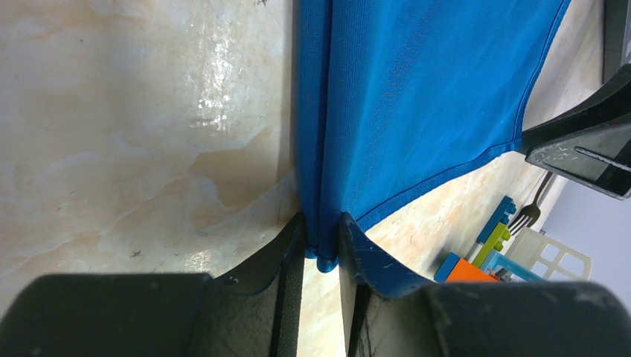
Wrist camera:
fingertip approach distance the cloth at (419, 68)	0.06 m
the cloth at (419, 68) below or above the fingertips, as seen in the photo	above
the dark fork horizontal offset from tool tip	right: 0.31 m
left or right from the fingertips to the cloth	right
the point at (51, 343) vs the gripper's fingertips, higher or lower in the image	lower
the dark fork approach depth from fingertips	0.18 m
